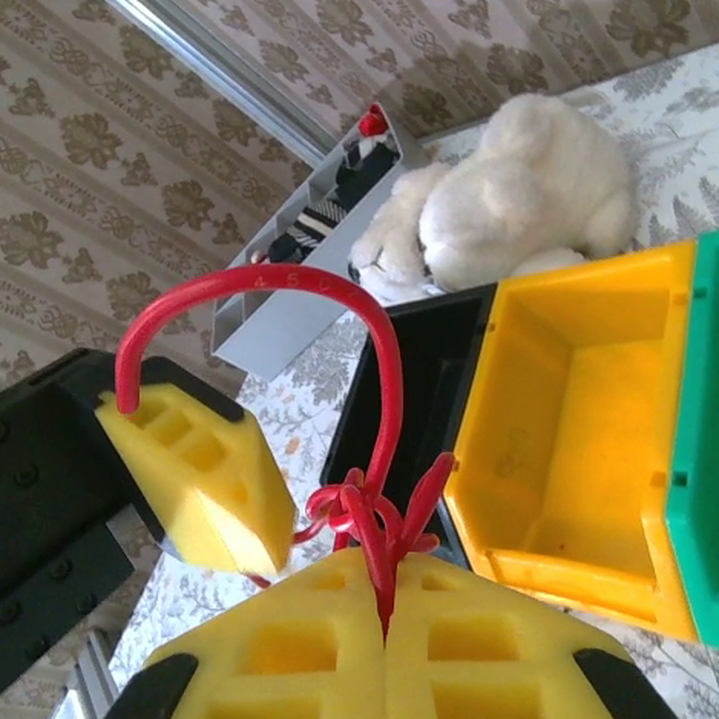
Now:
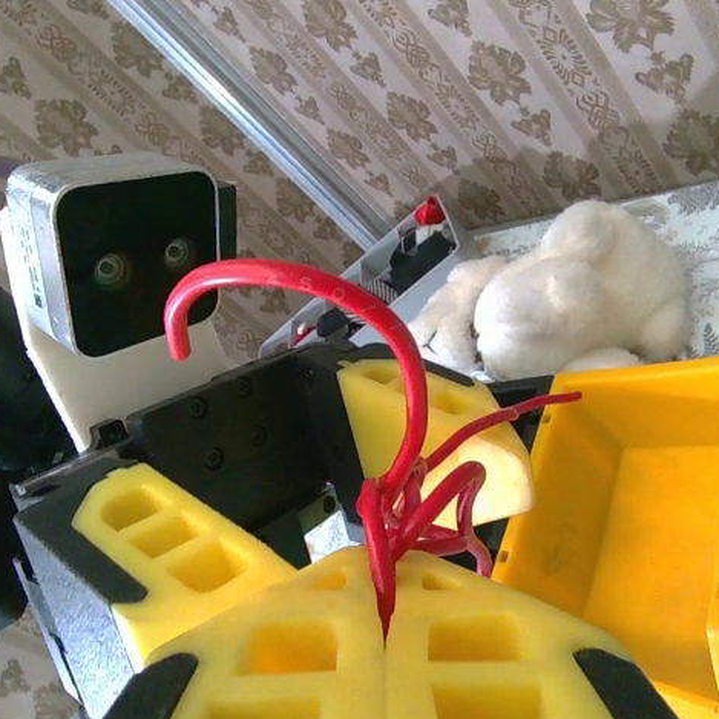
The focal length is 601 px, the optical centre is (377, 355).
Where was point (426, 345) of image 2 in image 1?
[374, 263]
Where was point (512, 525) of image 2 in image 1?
[463, 433]
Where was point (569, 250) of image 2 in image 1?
[505, 150]
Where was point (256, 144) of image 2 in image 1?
[186, 64]
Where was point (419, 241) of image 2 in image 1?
[363, 154]
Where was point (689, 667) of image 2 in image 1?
[635, 552]
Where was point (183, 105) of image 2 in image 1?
[99, 26]
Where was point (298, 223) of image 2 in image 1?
[241, 146]
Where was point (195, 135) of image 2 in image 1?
[117, 60]
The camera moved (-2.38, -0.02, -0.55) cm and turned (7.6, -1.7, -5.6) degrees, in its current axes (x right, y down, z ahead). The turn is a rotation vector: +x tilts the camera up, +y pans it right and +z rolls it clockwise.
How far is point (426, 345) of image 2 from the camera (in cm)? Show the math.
Same point in image 1: (374, 263)
Lens distortion: small
With the camera's turn undone = (374, 263) rotated by (-7.6, 1.7, 5.6) degrees = (397, 344)
Parallax in x = 397 - 426 = -29 px
Pixels from centre = 397 - 377 = 20 px
Depth = (focal length * move right - pixels from centre * move ahead) / parallax = (601 * (-2.38) - 20 * (-0.55)) / (-29) = (-1430.38 - (-11)) / (-29) = -1419.38 / (-29) = 48.9 cm
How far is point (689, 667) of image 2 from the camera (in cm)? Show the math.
Same point in image 1: (635, 552)
Lens distortion: small
With the camera's turn undone = (635, 552) rotated by (-7.6, 1.7, 5.6) degrees = (646, 676)
Parallax in x = 646 - 689 = -43 px
Pixels from centre = 646 - 377 = 269 px
Depth = (focal length * move right - pixels from centre * move ahead) / parallax = (601 * (-2.38) - 269 * (-0.55)) / (-43) = (-1430.38 - (-147.95)) / (-43) = -1282.43 / (-43) = 29.8 cm
